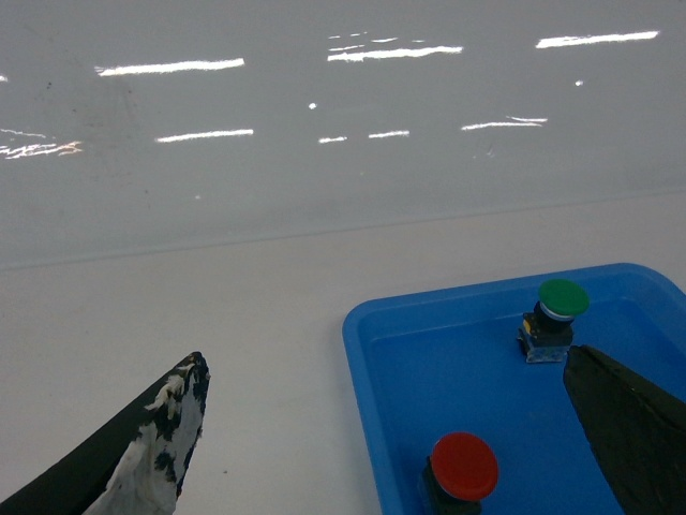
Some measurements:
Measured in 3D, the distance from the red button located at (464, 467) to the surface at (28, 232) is 51.4 centimeters.
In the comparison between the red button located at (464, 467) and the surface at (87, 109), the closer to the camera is the red button located at (464, 467).
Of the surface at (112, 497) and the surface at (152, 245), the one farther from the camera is the surface at (152, 245).
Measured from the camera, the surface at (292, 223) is 54.0 centimeters away.
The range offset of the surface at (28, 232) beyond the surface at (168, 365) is 9.3 centimeters.
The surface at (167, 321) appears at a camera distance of 43.2 centimeters.
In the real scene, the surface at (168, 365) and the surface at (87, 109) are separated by 28.1 centimeters, point to point.
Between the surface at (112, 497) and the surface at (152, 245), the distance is 50.2 centimeters.
